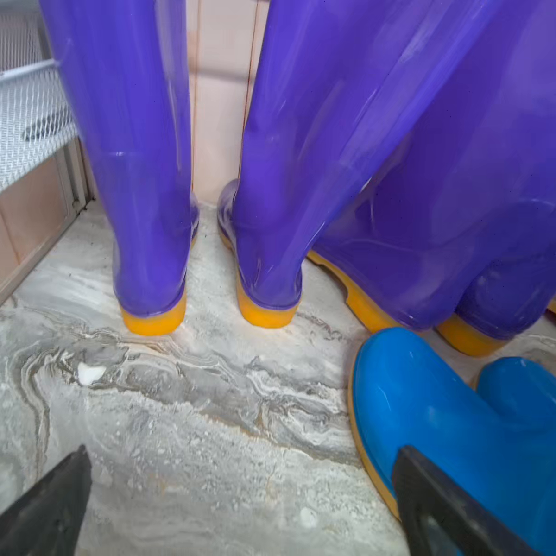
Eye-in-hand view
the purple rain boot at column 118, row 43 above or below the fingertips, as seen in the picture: above
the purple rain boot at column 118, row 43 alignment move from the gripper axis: 0.052 m left; 0.114 m up
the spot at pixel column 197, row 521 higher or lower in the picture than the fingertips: lower
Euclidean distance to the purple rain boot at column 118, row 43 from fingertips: 0.159 m
